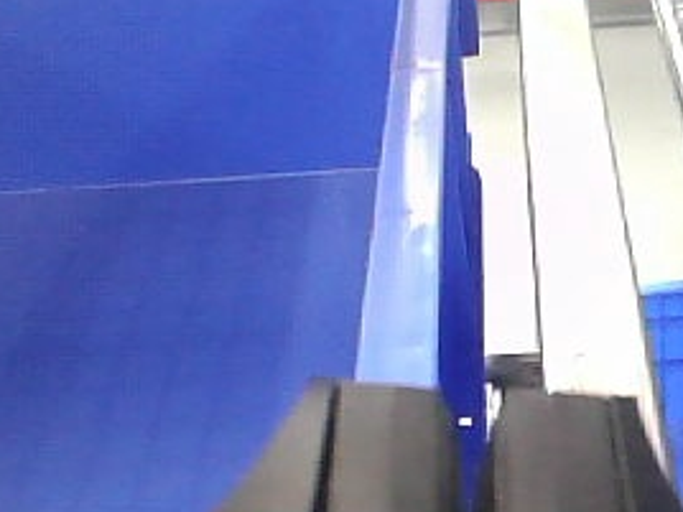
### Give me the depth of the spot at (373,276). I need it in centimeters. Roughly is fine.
25 cm

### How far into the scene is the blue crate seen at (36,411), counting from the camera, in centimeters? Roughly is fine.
48 cm

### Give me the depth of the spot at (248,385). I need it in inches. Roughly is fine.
19 in

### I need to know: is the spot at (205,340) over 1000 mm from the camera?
No

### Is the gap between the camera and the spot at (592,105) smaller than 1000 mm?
Yes

